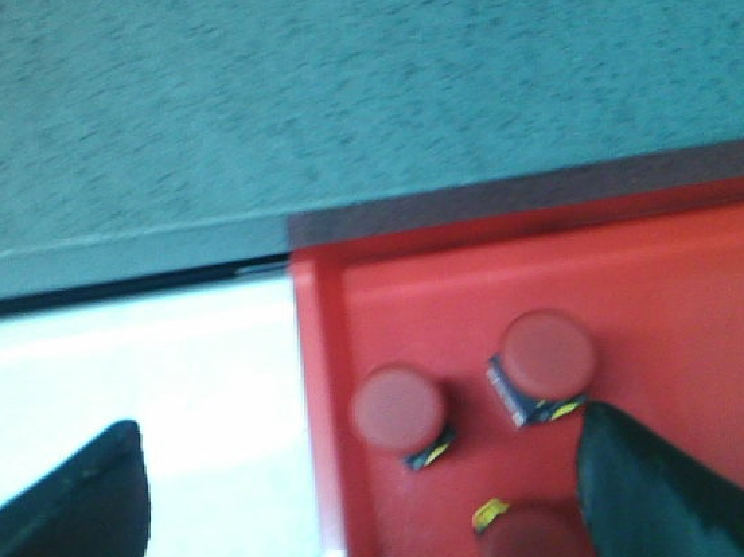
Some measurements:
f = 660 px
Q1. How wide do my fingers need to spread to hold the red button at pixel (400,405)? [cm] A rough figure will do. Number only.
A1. 4

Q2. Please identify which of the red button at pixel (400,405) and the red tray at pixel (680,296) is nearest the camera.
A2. red button

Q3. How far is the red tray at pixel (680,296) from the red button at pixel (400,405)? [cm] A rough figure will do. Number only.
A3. 17

